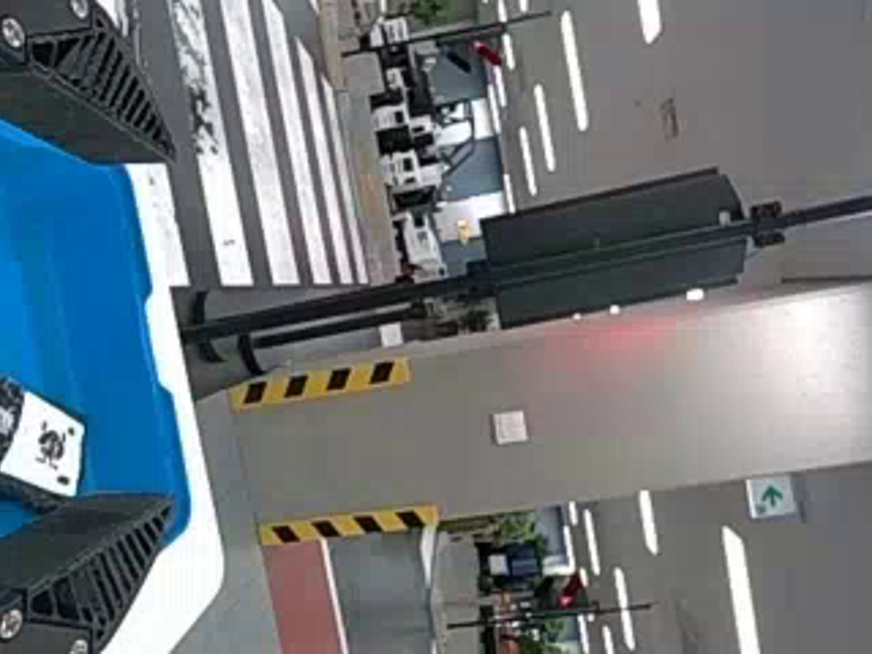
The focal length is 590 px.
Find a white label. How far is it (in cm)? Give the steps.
Position in the image: (42, 459)
Edge pixels: (35, 486), (61, 412)
Size in pixels = √((61 − 35)² + (486 − 412)²) = 78 px
True size ≈ 5.6 cm
Distance from the camera = focal length × true size ÷ size in pixels = 590 × 5.6 ÷ 78 = 42.4 cm
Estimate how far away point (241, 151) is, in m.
3.235
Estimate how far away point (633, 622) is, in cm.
743.0
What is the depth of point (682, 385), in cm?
234.3
